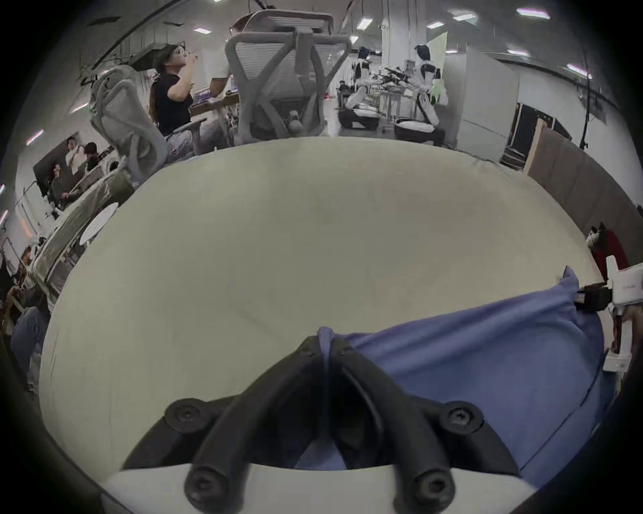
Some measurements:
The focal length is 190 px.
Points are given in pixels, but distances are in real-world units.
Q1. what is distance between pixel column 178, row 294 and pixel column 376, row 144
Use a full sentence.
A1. Going straight from pixel column 178, row 294 to pixel column 376, row 144 covers 27.0in.

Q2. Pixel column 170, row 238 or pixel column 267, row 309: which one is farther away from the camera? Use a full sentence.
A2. Checking pixel column 170, row 238 against pixel column 267, row 309, the farther from the camera turns out to be pixel column 170, row 238.

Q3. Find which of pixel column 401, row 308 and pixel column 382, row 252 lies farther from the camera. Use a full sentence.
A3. Between pixel column 382, row 252 and pixel column 401, row 308, the one that lies farther from the camera is pixel column 382, row 252.

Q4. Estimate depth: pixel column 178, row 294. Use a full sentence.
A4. The distance from the camera to pixel column 178, row 294 is 7.8in.

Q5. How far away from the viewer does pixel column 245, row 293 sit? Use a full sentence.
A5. The scene depth at pixel column 245, row 293 is 7.9in.

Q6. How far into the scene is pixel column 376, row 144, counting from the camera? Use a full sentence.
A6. The range from the camera to pixel column 376, row 144 is 22.4in.

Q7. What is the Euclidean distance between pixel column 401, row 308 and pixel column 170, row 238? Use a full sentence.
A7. Pixel column 401, row 308 and pixel column 170, row 238 are 14.9in apart.

